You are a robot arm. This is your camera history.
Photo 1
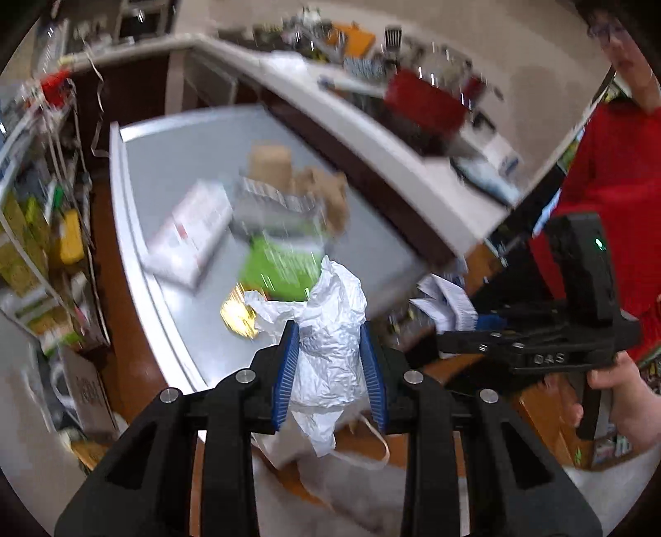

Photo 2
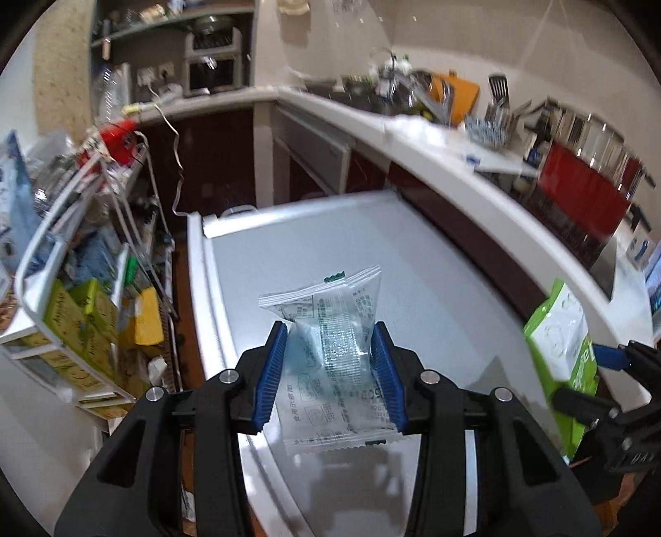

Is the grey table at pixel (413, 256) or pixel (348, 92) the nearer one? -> grey table at pixel (413, 256)
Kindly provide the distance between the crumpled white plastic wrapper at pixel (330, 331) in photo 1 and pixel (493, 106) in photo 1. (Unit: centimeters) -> 94.0
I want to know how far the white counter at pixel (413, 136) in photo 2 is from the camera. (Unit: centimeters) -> 39.3
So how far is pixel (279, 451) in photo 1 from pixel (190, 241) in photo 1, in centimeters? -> 33.6
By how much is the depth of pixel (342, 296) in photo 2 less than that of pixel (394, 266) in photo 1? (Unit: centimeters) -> 24.5
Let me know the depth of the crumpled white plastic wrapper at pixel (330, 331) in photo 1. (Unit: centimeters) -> 12.3
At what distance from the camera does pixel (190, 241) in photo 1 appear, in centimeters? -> 25.2
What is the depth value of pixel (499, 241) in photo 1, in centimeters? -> 207.4
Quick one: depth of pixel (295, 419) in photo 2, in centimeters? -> 10.4
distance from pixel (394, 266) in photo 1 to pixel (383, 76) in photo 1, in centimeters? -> 73.1
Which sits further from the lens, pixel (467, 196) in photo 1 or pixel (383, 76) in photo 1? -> pixel (383, 76) in photo 1
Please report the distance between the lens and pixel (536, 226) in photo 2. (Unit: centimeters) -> 24.1
